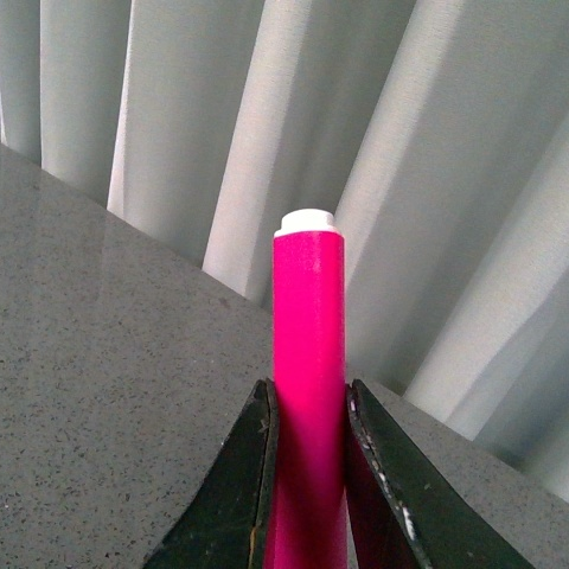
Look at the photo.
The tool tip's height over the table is 0.188 m.
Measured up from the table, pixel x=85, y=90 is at 0.123 m.
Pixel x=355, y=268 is 0.091 m above the table.
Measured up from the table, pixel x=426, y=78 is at 0.242 m.
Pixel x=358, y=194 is 0.150 m above the table.
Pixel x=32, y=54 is 0.135 m above the table.
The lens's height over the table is 0.255 m.
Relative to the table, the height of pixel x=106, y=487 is 0.000 m.
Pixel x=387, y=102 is 0.220 m above the table.
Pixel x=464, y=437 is 0.000 m above the table.
